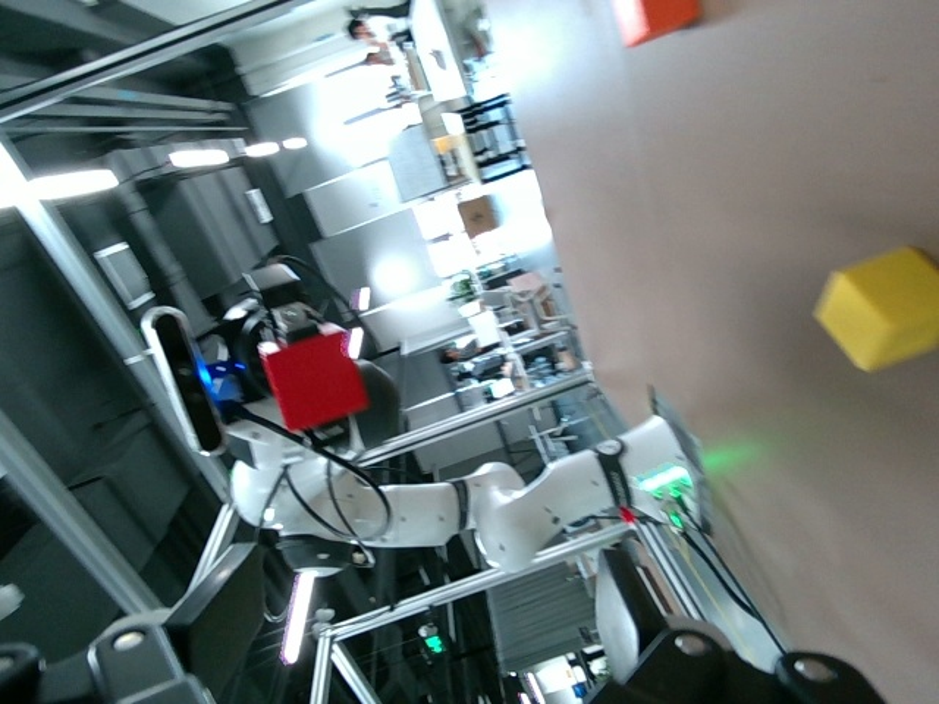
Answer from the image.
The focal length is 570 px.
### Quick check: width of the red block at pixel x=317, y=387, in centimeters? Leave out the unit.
5

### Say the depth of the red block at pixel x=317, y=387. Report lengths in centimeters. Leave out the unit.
31

